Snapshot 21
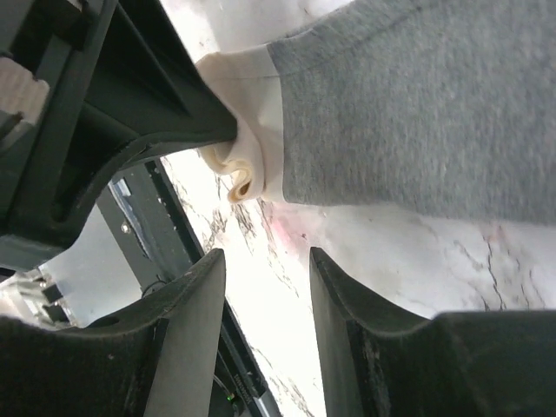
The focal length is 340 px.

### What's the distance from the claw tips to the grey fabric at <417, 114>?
Approximately 8.3 centimeters.

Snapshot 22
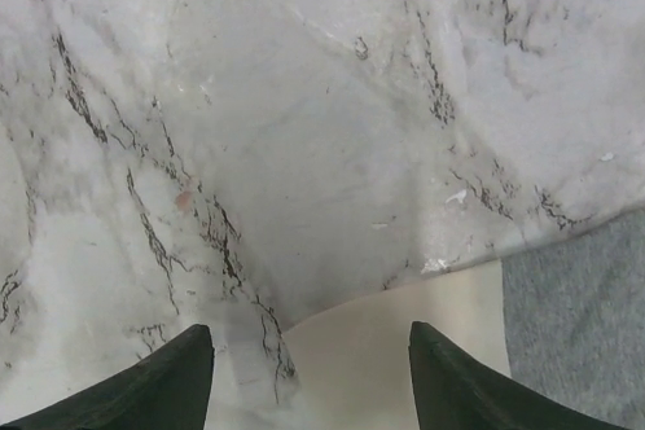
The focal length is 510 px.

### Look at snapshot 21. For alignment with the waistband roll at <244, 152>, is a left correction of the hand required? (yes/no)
Yes

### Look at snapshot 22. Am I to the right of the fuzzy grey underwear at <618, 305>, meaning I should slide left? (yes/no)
No

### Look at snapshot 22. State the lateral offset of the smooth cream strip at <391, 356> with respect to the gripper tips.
2.7 centimeters to the right, approximately.

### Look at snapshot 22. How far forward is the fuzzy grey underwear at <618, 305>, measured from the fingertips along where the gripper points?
About 1.6 centimeters along the axis.

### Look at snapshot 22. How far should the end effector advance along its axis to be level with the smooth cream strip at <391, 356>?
0.7 centimeters more.

